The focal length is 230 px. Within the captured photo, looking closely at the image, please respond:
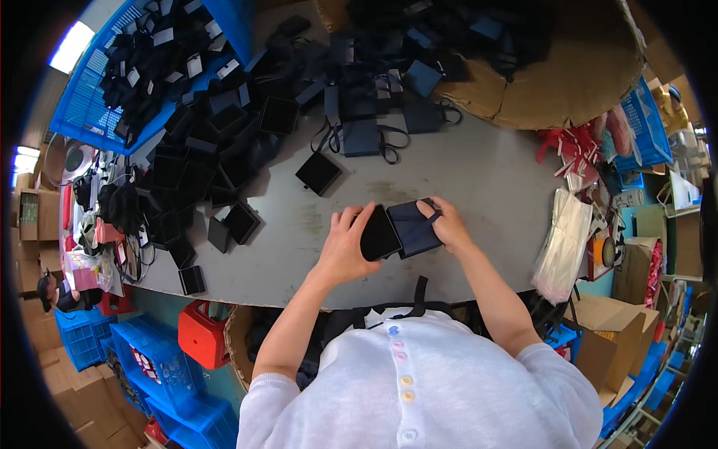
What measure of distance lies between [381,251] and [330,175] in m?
0.27

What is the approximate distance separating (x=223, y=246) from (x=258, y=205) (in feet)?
0.52

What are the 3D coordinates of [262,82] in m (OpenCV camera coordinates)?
(-0.307, -0.422, 0.517)

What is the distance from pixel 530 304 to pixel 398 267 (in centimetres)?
49.4

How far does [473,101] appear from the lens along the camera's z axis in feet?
1.90

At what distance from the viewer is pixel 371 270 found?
14.88 inches

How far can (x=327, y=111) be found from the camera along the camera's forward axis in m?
0.52

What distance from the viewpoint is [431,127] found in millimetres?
596

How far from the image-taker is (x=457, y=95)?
58.6 cm

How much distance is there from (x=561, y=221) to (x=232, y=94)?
3.619ft

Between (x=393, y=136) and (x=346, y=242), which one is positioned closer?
(x=346, y=242)

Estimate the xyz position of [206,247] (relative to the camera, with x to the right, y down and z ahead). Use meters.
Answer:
(-0.506, 0.056, 0.592)

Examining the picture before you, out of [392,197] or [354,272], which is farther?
[392,197]

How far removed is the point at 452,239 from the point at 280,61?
2.336ft

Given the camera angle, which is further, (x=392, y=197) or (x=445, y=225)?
(x=392, y=197)

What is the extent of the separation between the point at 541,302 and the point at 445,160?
62.5cm

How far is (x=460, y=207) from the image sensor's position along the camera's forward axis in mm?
598

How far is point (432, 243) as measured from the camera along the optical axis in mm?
403

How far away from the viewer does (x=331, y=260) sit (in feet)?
1.18

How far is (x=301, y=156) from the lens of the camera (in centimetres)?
59.6

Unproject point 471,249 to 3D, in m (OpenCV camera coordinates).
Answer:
(0.175, 0.035, 0.368)
